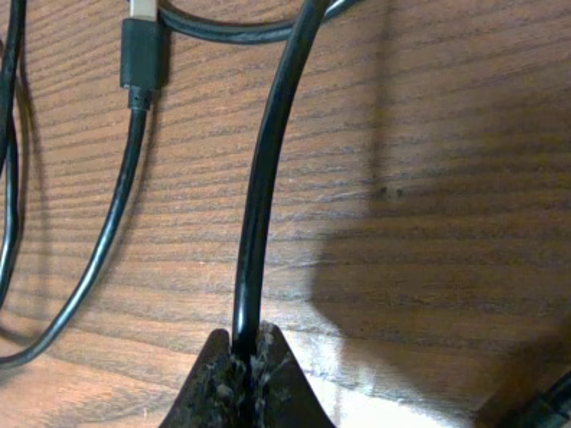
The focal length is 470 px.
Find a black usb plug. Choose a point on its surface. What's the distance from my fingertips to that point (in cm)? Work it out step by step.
Where the fingertips would meet: pixel (232, 377), depth ≈ 9.5 cm
Black usb plug: pixel (143, 56), depth ≈ 13.9 cm
Ahead = object depth − fingertip depth = 13.9 − 9.5 = 4.4 cm
Right of the fingertips ≈ -2.7 cm
Down from the fingertips ≈ -7.9 cm
Total distance = √(ahead² + right² + down²) = √(4.4² + (-2.7)² + (-7.9)²) = 9.4 cm
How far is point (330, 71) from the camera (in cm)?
11.6
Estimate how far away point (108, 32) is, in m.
0.155
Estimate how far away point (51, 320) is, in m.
0.172
